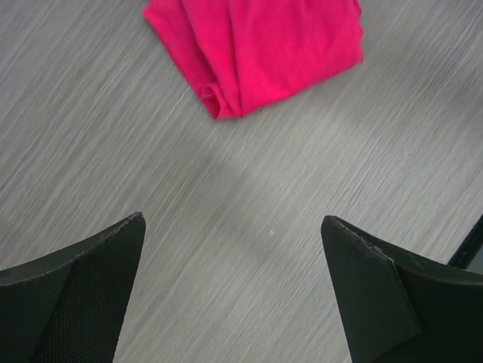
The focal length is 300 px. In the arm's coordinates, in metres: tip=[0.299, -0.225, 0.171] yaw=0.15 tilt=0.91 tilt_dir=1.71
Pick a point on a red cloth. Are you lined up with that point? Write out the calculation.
Red cloth: pixel (247, 54)
Where the gripper would land if lowered straight down: (234, 205)
Error right in the picture ≈ 0.010 m
Error up in the picture ≈ 0.133 m
Picture right, in the arm's axes = (cos(yaw), sin(yaw)) = (cos(0.15), sin(0.15)) = (0.989, 0.149)
Picture up, in the arm's axes = (-sin(yaw), cos(yaw)) = (-0.149, 0.989)
Move = error right * picture right + error up * picture up = 0.010 * (0.989, 0.149) + 0.133 * (-0.149, 0.989) = (-0.010, 0.133) m
New position = tip + move = (0.299, -0.225) + (-0.010, 0.133) = (0.289, -0.092) m
Length of the move = sqrt((-0.010)^2 + 0.133^2) = 0.133 m
Lined up (within 0.02 m)? 0.133 >= 0.02, so no
